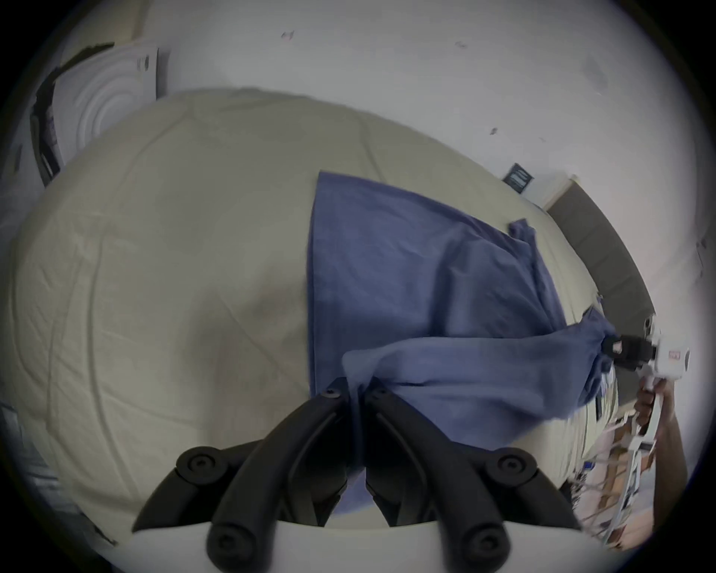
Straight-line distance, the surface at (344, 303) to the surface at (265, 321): 6.6 cm.
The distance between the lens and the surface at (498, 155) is 77.4 cm.
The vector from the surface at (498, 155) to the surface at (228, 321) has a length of 122.7 cm.
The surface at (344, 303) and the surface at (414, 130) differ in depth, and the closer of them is the surface at (344, 303).
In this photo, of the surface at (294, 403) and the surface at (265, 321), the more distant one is the surface at (265, 321).
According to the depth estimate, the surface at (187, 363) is 11.4 cm from the camera.
